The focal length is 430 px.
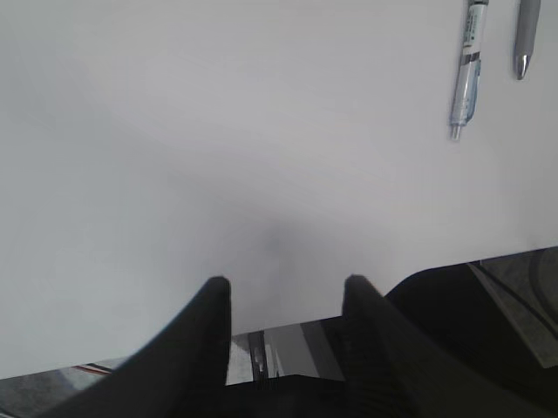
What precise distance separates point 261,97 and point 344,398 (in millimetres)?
227

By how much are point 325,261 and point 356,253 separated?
0.02m

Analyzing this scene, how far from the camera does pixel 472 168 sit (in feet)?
0.99

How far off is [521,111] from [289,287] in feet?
0.66

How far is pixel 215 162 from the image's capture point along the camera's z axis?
0.28 meters

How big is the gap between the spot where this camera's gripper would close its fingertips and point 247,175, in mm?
171

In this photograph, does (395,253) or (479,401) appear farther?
(395,253)

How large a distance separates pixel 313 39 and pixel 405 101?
73 millimetres

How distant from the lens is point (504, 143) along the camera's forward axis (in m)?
0.30

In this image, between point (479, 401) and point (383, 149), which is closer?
point (479, 401)

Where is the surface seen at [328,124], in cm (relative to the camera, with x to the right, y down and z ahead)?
(3.2, -4.7, 28.2)

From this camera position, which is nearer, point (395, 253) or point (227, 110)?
point (227, 110)

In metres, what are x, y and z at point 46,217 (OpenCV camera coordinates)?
(-0.148, 0.014, 0.275)

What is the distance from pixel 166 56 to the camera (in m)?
0.26

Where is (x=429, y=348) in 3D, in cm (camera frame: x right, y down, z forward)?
(2.9, 2.9, 8.3)

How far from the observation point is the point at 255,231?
29.2 cm

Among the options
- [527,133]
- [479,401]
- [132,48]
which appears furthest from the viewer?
[527,133]

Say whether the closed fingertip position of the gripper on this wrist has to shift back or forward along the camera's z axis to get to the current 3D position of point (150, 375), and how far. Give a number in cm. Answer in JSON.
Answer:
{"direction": "back", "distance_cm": 4.8}

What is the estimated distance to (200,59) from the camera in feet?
0.87

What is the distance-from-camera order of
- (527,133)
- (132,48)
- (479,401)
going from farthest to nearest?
1. (527,133)
2. (132,48)
3. (479,401)

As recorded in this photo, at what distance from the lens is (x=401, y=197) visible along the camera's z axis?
0.30m

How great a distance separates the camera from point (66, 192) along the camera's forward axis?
0.27 m

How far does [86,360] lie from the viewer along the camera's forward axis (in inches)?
11.82

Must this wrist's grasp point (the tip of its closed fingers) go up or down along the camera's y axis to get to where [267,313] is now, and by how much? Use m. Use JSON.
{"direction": "down", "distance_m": 0.053}

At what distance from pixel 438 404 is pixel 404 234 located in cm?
25.1

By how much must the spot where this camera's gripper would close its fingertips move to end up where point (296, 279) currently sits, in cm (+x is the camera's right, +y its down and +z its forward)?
(1.0, 2.8, 18.3)

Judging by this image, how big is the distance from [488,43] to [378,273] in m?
0.17
